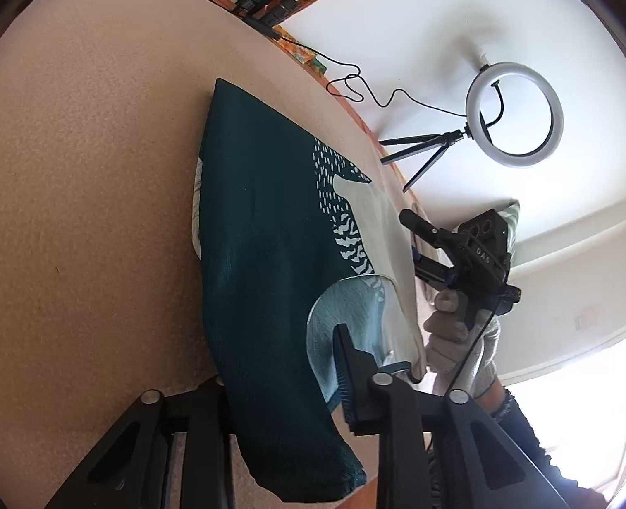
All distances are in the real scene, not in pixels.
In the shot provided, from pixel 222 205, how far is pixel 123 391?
0.099 meters

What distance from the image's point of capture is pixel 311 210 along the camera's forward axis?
176 mm

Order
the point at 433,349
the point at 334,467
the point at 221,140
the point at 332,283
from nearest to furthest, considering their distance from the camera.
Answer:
the point at 334,467
the point at 221,140
the point at 332,283
the point at 433,349

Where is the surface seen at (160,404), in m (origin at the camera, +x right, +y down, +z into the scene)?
(-0.048, 0.047, 0.059)

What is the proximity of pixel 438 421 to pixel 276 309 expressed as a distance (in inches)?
3.27

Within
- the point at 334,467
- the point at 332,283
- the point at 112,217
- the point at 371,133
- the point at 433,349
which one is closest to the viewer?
the point at 334,467

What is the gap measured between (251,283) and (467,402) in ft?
0.332

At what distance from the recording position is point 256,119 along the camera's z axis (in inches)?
6.46

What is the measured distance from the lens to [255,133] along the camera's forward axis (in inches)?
6.23

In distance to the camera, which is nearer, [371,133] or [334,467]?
[334,467]

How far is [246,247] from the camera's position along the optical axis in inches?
4.84

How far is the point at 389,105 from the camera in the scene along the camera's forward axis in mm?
493

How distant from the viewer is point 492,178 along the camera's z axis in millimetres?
654

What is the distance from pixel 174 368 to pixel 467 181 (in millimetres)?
863

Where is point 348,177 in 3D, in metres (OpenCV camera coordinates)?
(0.033, -0.070, 0.224)

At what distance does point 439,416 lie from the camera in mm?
62

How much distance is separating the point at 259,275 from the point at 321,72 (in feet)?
1.474

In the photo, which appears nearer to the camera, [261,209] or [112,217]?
[112,217]

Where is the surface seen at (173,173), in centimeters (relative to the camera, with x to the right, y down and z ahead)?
(-7.8, -4.6, 12.3)

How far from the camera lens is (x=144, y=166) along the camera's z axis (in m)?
0.109

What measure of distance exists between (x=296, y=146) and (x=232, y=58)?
13.8cm

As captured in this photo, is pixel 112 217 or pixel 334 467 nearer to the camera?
pixel 334 467

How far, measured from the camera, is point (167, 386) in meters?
0.087
